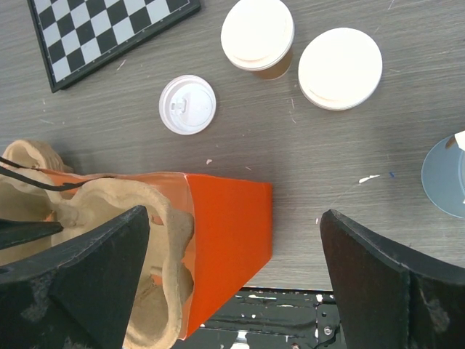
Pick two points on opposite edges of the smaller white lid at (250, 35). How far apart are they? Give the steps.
Physical size: about 8.9 cm
Endpoints: (221, 35), (293, 35)
Size in the image = 293 - 221 = 72 px
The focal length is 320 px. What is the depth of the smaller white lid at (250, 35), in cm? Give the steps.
Depth = focal length * physical size / size in the image = 320 * 8.9 / 72 = 39.6 cm
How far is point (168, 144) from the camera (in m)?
0.516
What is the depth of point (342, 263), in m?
0.119
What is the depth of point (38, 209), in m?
0.270
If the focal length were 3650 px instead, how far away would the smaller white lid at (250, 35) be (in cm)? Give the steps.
Depth = focal length * physical size / size in the image = 3650 * 8.9 / 72 = 451.2 cm
